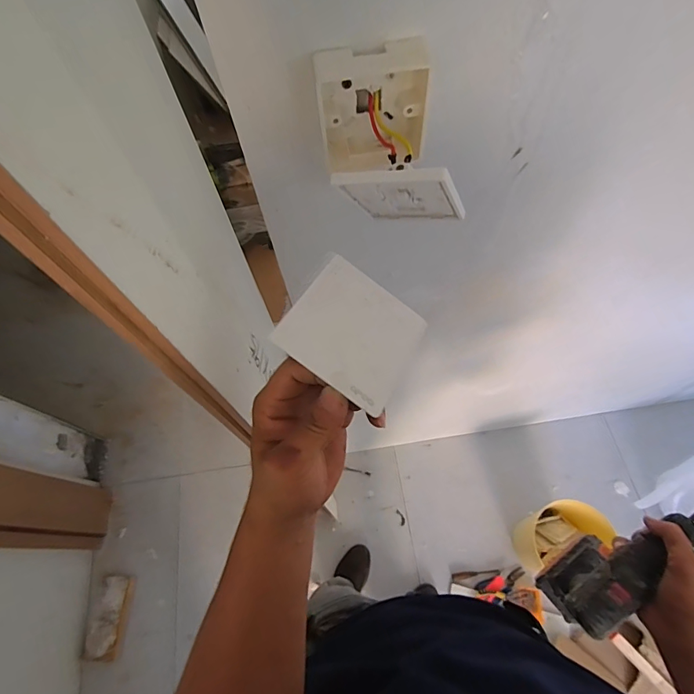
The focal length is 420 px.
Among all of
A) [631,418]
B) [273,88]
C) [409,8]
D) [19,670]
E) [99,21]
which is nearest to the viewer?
[99,21]

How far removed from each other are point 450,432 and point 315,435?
132.1cm

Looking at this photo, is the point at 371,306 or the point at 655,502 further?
the point at 655,502

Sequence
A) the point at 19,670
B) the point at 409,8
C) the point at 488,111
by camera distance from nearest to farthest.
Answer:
the point at 409,8
the point at 488,111
the point at 19,670

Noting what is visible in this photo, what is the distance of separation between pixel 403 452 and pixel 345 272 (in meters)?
1.285

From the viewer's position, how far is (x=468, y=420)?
4.921 ft

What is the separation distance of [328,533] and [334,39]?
4.415 feet

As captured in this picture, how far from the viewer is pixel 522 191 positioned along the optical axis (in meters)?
1.240

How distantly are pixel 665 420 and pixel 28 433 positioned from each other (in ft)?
6.643

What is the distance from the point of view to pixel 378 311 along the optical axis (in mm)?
297

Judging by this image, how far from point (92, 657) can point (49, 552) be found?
33.5 centimetres

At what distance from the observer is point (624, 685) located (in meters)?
1.161

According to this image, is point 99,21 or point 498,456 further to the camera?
point 498,456

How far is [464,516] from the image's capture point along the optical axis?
1418 mm

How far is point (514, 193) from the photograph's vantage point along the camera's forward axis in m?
1.262

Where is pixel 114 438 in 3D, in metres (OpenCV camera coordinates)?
(-0.843, 0.334, 1.521)

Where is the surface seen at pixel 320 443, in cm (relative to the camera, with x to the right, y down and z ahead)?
(-1.8, 6.5, 28.1)

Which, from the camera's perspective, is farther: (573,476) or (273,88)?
(573,476)

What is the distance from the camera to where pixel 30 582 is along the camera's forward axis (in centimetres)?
120.3

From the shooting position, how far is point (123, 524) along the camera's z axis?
1.429m

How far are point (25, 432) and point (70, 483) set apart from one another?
0.751 feet

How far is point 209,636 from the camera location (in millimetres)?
309

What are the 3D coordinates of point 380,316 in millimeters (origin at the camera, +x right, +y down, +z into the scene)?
(24, -21, 296)
